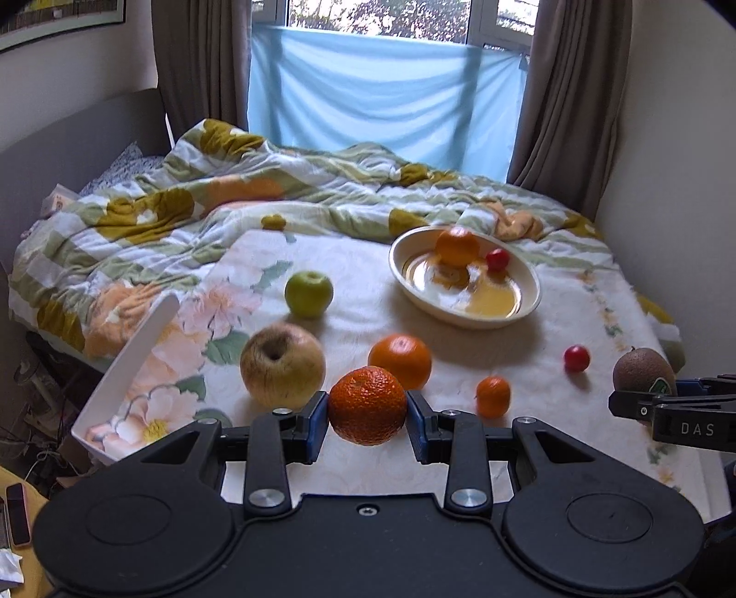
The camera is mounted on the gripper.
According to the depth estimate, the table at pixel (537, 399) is 12 inches from the camera.
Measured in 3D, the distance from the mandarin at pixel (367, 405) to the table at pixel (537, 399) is 10 inches.
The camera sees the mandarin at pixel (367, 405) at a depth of 5 inches.
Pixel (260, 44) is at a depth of 46 inches.
